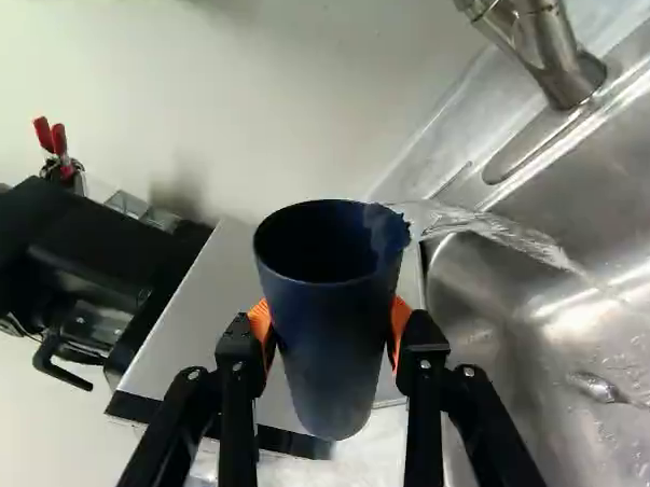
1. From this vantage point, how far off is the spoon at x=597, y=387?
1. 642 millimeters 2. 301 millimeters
2. 301 millimeters
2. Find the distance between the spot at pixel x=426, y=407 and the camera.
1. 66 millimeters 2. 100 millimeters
2. 100 millimeters
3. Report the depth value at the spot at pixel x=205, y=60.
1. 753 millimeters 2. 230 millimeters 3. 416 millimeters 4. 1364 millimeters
3. 416 millimeters
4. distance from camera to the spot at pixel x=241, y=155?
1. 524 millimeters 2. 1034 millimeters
1. 524 millimeters
